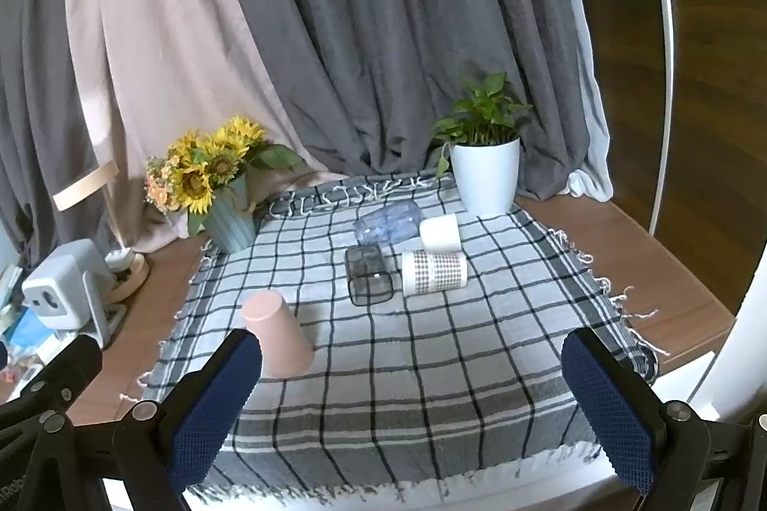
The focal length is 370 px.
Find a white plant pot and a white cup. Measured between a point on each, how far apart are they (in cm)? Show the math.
White plant pot: at (487, 171), depth ≈ 67.2 cm
White cup: at (440, 231), depth ≈ 61.3 cm
Gap in the image plane ≈ 14.3 cm
Depth gap = 67.2 − 61.3 = 5.9 cm
Distance = √(gap in the image plane² + depth gap²) = √(14.3² + 5.9²) = 15.5 cm
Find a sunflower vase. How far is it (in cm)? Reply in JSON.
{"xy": [228, 222], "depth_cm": 70.9}
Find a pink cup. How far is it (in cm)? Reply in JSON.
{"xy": [268, 318], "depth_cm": 40.7}
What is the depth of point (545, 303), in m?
0.498
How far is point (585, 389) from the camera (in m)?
0.089
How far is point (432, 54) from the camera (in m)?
0.740
